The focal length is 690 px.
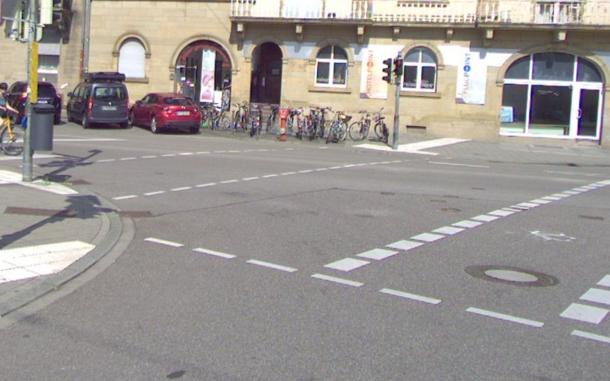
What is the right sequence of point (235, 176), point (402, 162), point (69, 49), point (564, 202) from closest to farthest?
point (564, 202) → point (235, 176) → point (402, 162) → point (69, 49)

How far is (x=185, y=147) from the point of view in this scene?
61.5 feet

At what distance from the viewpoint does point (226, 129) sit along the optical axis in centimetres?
2659

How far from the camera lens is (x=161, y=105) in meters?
24.6

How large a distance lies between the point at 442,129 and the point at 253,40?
868 cm

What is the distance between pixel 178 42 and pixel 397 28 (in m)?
9.53

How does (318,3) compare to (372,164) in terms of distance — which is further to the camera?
(318,3)

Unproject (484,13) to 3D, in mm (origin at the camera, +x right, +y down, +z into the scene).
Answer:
(6987, -6829, 28916)

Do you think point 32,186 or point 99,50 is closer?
point 32,186

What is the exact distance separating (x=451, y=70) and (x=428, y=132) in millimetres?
2614

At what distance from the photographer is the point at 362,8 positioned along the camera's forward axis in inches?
1139

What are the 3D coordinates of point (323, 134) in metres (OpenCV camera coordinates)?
(0.63, -2.06, 26.58)

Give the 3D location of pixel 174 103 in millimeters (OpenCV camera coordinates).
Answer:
(-4702, -3010, 24579)

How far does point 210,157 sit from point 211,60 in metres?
15.3

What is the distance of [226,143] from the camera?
21756mm

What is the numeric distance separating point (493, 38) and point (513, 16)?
115 cm

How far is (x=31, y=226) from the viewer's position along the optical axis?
725cm

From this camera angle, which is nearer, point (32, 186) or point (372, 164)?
point (32, 186)

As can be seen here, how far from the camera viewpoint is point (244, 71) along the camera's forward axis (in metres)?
30.6

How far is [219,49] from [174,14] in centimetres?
262

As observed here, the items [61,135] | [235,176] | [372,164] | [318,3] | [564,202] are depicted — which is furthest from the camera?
[318,3]

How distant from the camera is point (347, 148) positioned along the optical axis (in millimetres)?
22885

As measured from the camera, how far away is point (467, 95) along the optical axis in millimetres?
29968
